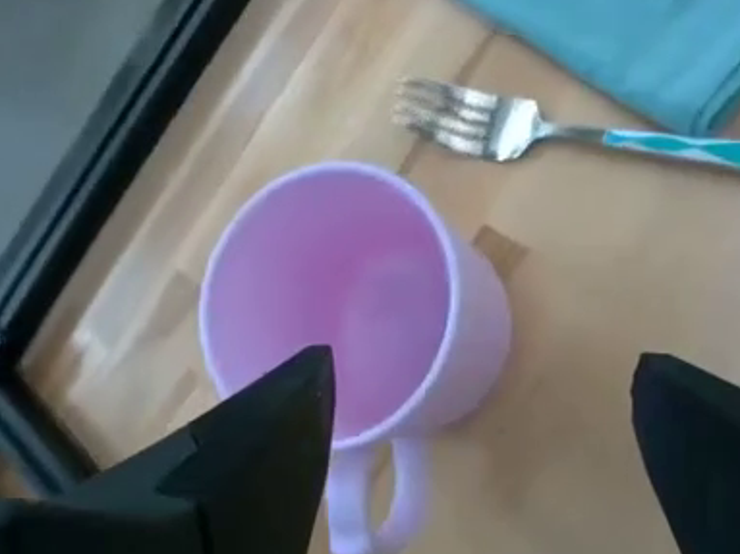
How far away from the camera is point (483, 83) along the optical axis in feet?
0.914

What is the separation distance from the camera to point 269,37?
33.3cm

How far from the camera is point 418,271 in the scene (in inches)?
10.19

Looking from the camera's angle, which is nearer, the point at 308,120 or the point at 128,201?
the point at 308,120

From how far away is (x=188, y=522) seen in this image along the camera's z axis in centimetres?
5.7

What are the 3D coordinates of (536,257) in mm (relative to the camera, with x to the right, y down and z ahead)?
(69, -8, 254)

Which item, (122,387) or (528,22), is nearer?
(528,22)

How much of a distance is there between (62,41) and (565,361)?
163.7 cm

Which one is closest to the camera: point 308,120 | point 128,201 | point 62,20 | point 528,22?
point 528,22

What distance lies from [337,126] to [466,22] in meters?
0.078

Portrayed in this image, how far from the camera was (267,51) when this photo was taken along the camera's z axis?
0.332m

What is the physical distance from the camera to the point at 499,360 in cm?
24.1

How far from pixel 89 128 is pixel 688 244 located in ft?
1.018

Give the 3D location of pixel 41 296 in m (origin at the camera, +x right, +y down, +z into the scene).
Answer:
(-0.177, 0.010, 0.356)

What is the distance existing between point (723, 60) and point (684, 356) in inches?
4.45

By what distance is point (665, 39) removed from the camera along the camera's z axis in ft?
0.785

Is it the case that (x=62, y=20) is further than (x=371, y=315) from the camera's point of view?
Yes

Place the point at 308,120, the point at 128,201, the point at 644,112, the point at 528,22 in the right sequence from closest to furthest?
the point at 644,112 < the point at 528,22 < the point at 308,120 < the point at 128,201

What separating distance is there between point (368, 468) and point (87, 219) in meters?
0.211

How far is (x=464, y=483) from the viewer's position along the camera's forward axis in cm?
24.9

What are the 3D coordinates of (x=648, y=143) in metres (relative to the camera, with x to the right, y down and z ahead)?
(0.108, -0.052, 0.234)

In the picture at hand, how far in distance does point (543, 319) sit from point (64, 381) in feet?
0.832

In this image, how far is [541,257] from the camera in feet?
0.830
